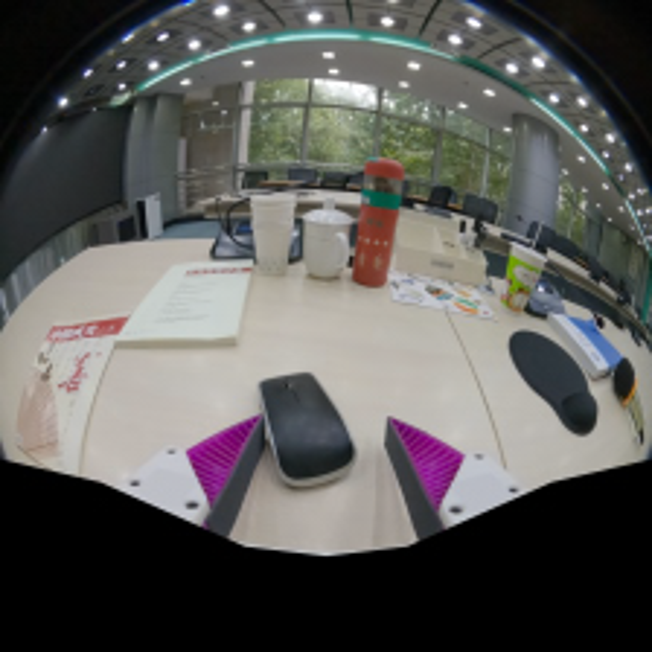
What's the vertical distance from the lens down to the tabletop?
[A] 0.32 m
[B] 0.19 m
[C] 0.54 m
B
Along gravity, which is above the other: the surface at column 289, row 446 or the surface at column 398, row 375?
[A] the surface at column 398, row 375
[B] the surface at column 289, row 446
B
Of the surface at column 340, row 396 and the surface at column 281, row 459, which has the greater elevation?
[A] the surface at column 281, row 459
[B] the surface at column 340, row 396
A
